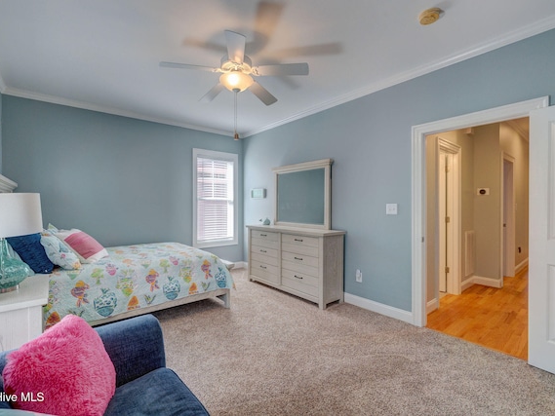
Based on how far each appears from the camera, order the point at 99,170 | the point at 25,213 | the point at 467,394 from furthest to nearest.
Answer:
the point at 99,170
the point at 467,394
the point at 25,213

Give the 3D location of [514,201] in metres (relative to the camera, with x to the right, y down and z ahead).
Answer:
(3.97, -0.12, 4.88)

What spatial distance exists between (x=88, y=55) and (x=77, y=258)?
1890mm

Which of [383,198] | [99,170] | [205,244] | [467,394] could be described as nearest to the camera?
[467,394]

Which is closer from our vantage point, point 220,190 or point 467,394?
point 467,394

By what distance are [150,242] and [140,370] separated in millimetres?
3262

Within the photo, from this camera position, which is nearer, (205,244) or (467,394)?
(467,394)

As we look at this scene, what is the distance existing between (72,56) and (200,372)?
117 inches

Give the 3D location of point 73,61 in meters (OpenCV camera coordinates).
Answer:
(-1.95, -1.40, 2.62)

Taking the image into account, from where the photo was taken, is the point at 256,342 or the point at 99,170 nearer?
the point at 256,342

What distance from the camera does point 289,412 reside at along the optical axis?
5.52 feet

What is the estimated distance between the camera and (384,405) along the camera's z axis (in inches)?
69.4

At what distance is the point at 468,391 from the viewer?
1.92m

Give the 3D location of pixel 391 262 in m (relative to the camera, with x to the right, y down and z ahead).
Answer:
(1.25, 0.60, 3.14)

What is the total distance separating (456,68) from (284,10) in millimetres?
1729

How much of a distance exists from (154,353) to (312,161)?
3.16 m

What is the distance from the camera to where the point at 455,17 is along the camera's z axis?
210 cm

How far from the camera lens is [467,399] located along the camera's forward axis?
1835mm

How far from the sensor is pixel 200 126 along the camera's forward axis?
4761mm

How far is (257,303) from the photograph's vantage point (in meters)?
3.49

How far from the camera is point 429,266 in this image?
3293 millimetres

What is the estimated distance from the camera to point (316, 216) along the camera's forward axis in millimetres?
3955

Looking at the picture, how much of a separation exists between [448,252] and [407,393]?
9.01 ft
